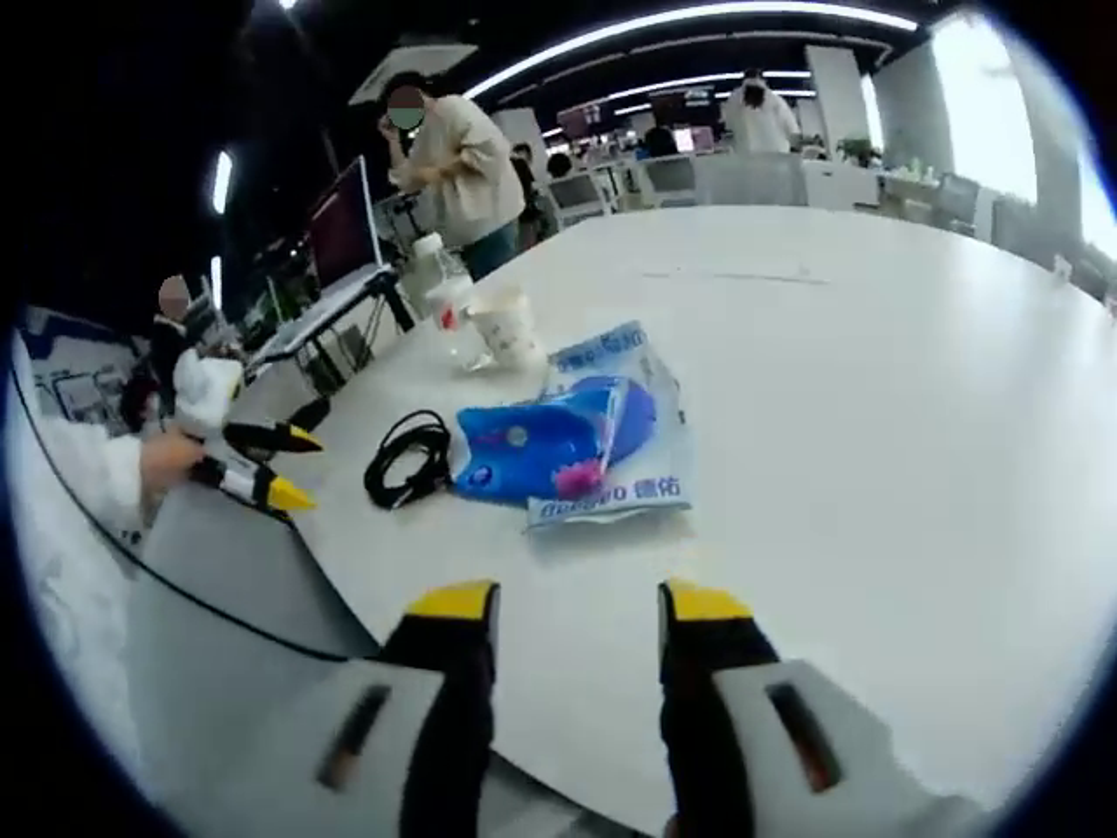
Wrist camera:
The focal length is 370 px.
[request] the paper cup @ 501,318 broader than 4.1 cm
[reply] yes
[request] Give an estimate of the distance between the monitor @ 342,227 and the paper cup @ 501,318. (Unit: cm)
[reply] 54.4 cm
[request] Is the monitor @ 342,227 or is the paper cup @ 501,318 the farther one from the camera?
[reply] the monitor
